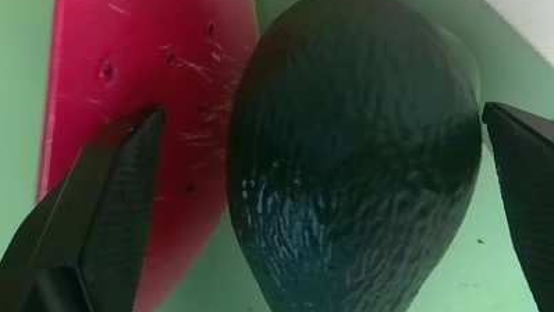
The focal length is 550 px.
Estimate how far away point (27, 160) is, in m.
0.191
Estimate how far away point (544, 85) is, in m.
0.153
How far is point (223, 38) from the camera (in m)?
0.139
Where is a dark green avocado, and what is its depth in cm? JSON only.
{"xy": [355, 162], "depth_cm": 10.3}
